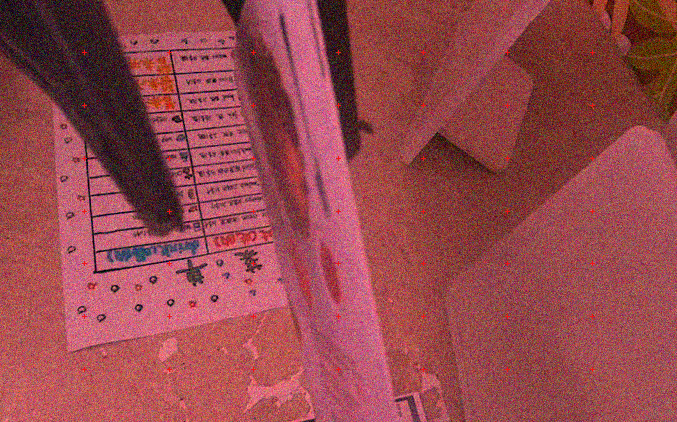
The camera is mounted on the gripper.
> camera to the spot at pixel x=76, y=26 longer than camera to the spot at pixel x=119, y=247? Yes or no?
no
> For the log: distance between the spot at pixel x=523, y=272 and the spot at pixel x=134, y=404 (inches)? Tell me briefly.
It comes to 11.3 inches.
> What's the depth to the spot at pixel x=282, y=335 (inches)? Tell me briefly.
Roughly 17.1 inches.
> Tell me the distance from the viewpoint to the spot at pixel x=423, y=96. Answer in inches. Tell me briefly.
It's roughly 23.3 inches from the lens.
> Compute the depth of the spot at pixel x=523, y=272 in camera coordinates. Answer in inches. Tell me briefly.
That's 14.7 inches.
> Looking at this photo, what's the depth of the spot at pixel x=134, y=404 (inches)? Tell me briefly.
15.6 inches from the camera.
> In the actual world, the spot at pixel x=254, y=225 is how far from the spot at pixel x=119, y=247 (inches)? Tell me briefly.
Just about 4.1 inches.
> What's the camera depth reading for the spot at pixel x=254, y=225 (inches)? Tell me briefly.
18.9 inches.
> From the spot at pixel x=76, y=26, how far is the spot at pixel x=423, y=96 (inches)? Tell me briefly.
About 20.9 inches, straight-line.
